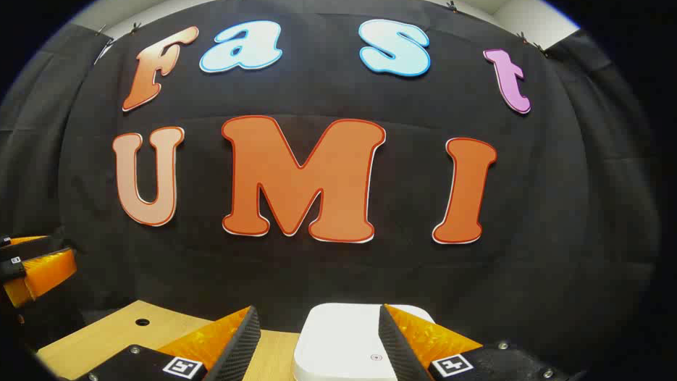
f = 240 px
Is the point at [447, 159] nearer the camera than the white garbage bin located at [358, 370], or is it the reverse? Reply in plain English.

Between the point at [447, 159] and the white garbage bin located at [358, 370], the one more in the foreground is the white garbage bin located at [358, 370].

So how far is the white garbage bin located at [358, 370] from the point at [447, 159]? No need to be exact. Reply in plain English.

The distance from the white garbage bin located at [358, 370] to the point at [447, 159] is 0.50 metres.

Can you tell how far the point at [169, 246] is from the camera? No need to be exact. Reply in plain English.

The z-distance from the camera to the point at [169, 246] is 0.48 metres.

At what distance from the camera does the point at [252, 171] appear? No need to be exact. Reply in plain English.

In camera coordinates, the point at [252, 171] has a depth of 0.48 metres.

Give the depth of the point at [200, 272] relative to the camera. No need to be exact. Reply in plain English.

From the look of it, the point at [200, 272] is 0.50 metres from the camera.

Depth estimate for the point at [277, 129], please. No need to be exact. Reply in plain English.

Along the camera's viewing axis, the point at [277, 129] is 0.48 metres out.

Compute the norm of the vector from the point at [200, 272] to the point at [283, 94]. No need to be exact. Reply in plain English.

Measured point to point, the point at [200, 272] and the point at [283, 94] are 0.55 metres apart.

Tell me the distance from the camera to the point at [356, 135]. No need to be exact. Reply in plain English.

The point at [356, 135] is at a depth of 0.48 metres.

